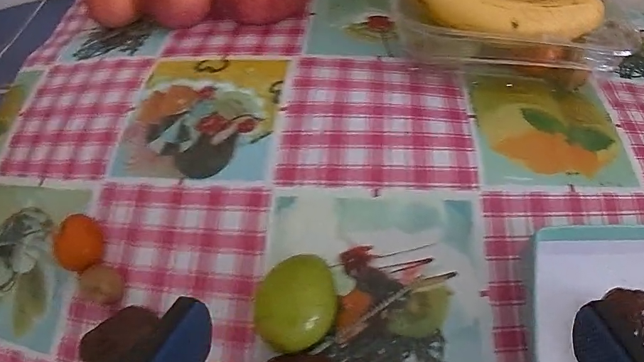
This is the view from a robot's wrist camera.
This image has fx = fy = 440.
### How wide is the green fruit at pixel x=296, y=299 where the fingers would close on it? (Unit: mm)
approx. 39 millimetres

